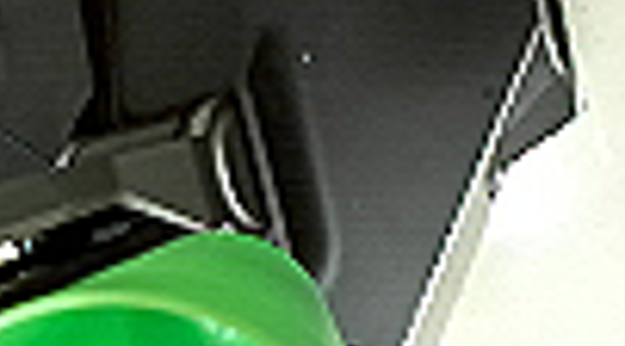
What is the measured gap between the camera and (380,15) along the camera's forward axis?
1.479 ft

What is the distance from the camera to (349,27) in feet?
1.505

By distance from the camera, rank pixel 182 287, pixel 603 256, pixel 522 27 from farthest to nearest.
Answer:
pixel 603 256
pixel 522 27
pixel 182 287

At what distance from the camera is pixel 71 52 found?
0.601 m

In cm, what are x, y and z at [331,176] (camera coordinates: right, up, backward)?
(1.4, -0.2, -46.7)

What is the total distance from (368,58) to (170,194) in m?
0.192

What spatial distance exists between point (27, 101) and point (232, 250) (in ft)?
1.924

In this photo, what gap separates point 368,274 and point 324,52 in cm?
18.6

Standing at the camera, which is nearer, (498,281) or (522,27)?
(522,27)

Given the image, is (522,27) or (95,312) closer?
(95,312)

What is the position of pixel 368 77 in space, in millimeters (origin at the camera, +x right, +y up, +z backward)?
(44, 77, -456)

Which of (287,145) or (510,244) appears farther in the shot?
(510,244)

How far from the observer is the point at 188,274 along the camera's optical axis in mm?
130

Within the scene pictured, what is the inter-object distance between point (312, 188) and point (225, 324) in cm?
36.2

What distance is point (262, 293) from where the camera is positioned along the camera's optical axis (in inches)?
5.29

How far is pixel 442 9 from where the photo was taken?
436 millimetres

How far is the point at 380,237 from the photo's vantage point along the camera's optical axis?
456 millimetres

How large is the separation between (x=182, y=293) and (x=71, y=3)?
57.6 centimetres

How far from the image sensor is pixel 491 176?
1.589ft

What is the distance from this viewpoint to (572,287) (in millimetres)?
716

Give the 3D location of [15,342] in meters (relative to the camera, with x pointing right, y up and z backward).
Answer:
(-0.072, -0.042, -0.130)

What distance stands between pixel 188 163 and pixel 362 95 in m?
0.151

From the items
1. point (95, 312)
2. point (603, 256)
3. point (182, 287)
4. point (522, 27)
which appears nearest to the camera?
point (182, 287)
